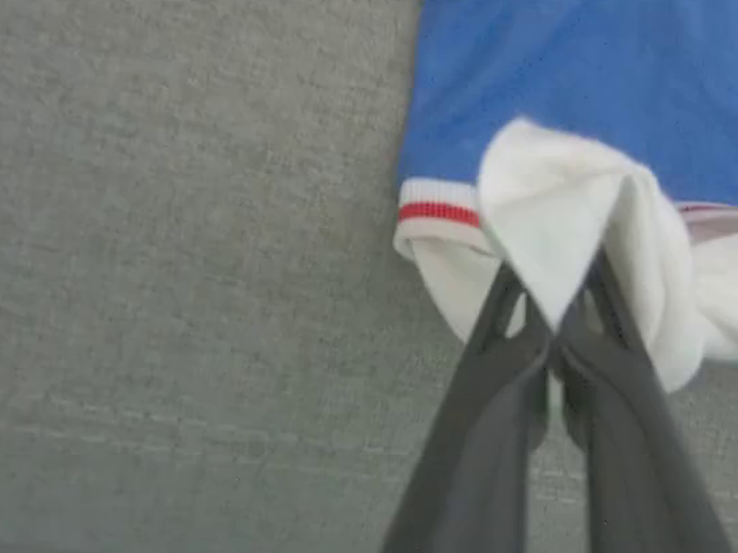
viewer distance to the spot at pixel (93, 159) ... 16cm
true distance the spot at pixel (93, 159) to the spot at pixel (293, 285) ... 5cm
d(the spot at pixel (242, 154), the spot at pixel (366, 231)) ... 3cm
